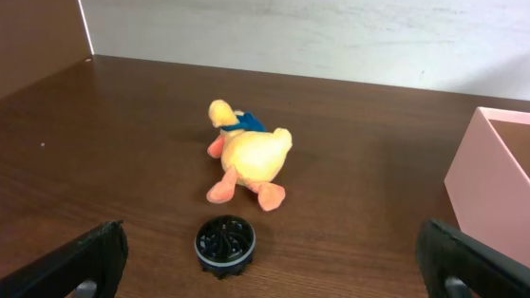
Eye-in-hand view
In this image, the yellow plush duck at (250, 149) sits on the gripper's left.
Measured along the approach axis, the fingertips are short of the small black round toy at (225, 241) by 120 millimetres.
For alignment with the small black round toy at (225, 241), the direction of travel is left.
Ignoring sideways offset, the yellow plush duck at (250, 149) is ahead of the fingertips along the gripper's pointing direction by 209 millimetres.
Aiming the end effector at the small black round toy at (225, 241) requires, in the camera image, a move down.
